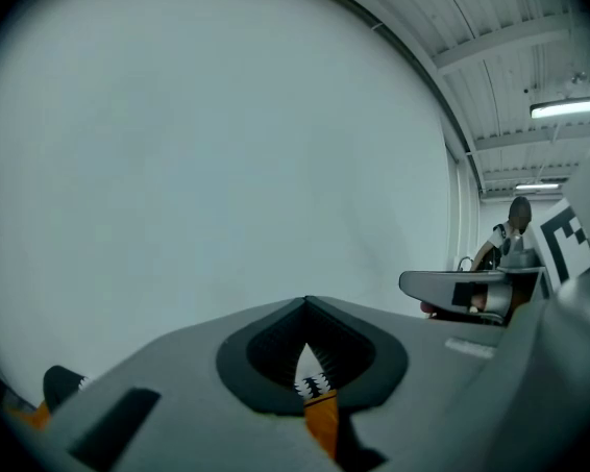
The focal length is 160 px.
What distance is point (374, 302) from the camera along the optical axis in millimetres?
530

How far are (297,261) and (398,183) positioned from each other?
1.747 ft

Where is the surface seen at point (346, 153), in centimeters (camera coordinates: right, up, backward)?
(15.4, 24.4, -41.7)

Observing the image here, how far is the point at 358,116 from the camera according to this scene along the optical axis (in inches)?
17.06

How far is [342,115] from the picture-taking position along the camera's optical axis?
1.320 ft

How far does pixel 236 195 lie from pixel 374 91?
29.05 inches

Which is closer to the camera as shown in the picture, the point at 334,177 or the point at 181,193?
the point at 181,193

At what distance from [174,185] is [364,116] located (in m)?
0.622

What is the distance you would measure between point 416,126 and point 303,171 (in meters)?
0.889

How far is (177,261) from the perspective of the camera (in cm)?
26.0

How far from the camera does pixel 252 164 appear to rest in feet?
1.002

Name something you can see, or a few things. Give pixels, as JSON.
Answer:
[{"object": "person", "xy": [511, 230]}]

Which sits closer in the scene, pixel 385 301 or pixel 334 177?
pixel 334 177

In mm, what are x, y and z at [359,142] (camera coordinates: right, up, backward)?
(210, 305, -439)

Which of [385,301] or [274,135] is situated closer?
[274,135]

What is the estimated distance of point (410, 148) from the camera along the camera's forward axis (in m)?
0.604

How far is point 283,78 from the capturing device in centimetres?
30.7

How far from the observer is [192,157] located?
0.824 feet
